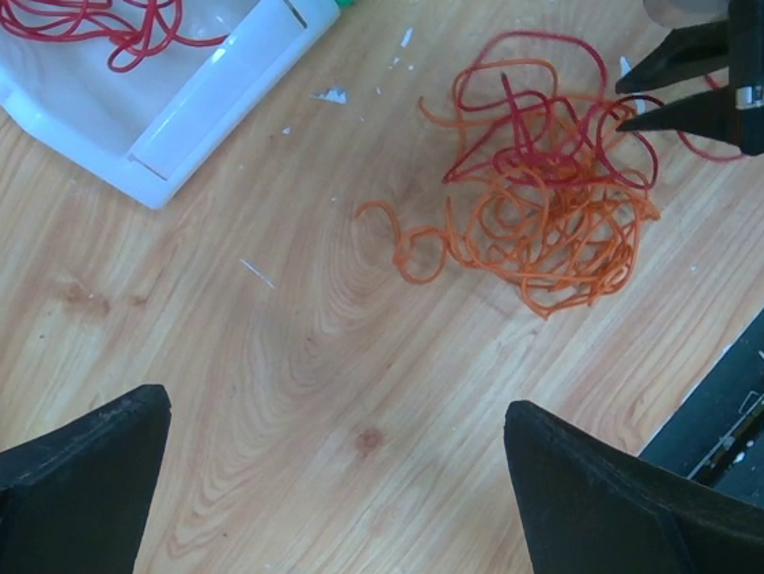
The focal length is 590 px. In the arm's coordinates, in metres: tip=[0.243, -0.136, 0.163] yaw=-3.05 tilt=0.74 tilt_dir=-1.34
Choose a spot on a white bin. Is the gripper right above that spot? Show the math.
White bin: at (145, 149)
Spot straight below the gripper: (377, 328)
Gap right in the picture ≈ -0.097 m
Gap up in the picture ≈ 0.081 m
Picture right, in the arm's axes = (cos(yaw), sin(yaw)) = (cos(-3.05), sin(-3.05)) = (-0.996, -0.091)
Picture up, in the arm's axes = (-sin(yaw), cos(yaw)) = (0.091, -0.996)
Move = gap right × picture right + gap up × picture up = -0.097 × (-0.996, -0.091) + 0.081 × (0.091, -0.996) = (0.104, -0.072) m
New position = tip + move = (0.243, -0.136) + (0.104, -0.072) = (0.347, -0.208) m
Length of the move = √(0.104² + (-0.072)²) = 0.126 m
Lined up (within 0.02 m)? 0.126 ≥ 0.02, so no
